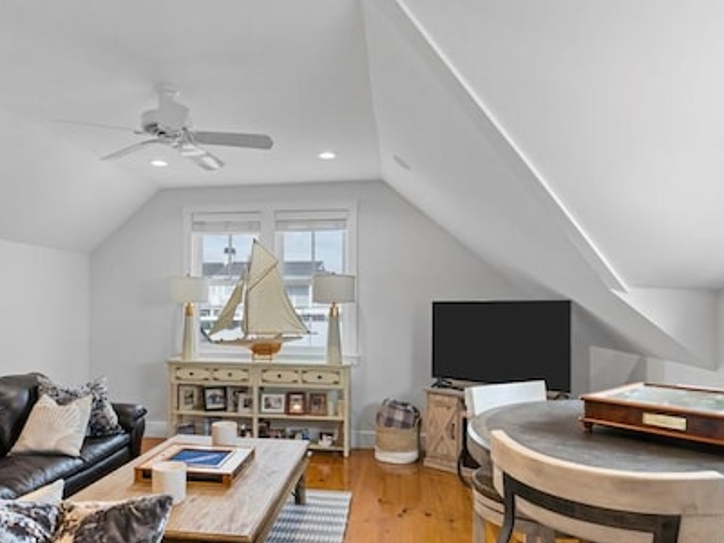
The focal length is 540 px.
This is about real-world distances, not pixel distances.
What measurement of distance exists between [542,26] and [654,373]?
279 centimetres

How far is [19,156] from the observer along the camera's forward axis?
11.4ft

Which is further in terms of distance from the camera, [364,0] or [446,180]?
[446,180]

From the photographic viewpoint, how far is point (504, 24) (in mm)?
1867

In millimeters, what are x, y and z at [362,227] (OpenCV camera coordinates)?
(-10, -401, 5087)

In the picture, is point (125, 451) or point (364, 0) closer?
point (364, 0)

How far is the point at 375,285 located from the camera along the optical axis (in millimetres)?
5048

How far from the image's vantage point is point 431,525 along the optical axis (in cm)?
318

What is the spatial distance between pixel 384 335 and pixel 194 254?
6.57 ft

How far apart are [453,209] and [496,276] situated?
121 cm

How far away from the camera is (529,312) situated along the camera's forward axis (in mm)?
4178

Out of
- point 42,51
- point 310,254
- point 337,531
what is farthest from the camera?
point 310,254

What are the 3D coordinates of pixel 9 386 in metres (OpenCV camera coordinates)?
(-2.26, 0.73, 3.24)

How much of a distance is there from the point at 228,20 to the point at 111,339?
156 inches

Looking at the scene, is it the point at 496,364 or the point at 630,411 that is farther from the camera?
the point at 496,364

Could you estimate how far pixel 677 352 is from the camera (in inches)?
126

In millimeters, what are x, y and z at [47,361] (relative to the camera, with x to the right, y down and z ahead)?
(-2834, 807, 4609)

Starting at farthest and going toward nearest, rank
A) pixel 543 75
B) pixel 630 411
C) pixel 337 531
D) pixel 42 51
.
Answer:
pixel 337 531, pixel 42 51, pixel 543 75, pixel 630 411

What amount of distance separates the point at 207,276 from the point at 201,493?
3.20m

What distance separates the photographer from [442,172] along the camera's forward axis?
3.36 m

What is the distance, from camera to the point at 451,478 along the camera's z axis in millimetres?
4073

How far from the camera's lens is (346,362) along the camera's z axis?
15.9 ft

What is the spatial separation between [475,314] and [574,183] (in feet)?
6.75
